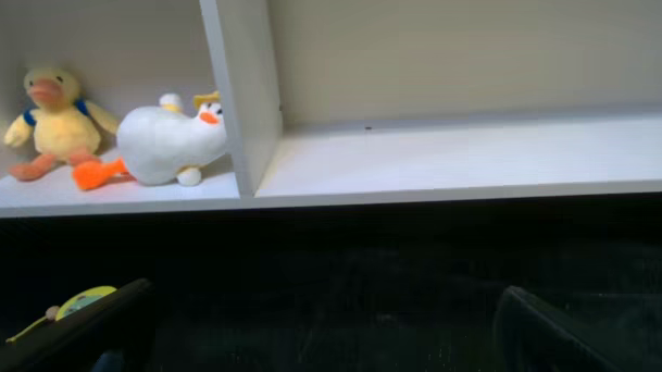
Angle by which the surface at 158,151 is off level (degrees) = 83
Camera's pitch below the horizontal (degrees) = 30
